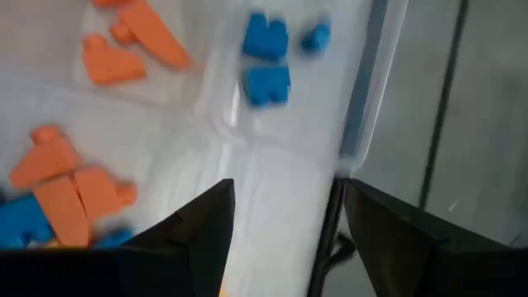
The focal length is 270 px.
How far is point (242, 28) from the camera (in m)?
0.412
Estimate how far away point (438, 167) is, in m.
1.699
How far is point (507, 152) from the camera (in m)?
1.901
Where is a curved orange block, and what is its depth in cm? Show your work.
Pixel: (52, 157)
Endpoints: (31, 133), (49, 177)
Apparent size = √((49 − 31)² + (177 − 133)²) = 48 px
True size ≈ 5.5 cm
Distance = focal length × true size / apparent size = 270 × 5.5 / 48 = 30.9 cm
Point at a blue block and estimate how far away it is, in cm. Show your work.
Pixel: (265, 46)
Endpoints: (247, 32), (287, 43)
Apparent size = √((287 − 247)² + (43 − 32)²) = 41 px
True size ≈ 6.2 cm
Distance = focal length × true size / apparent size = 270 × 6.2 / 41 = 40.8 cm
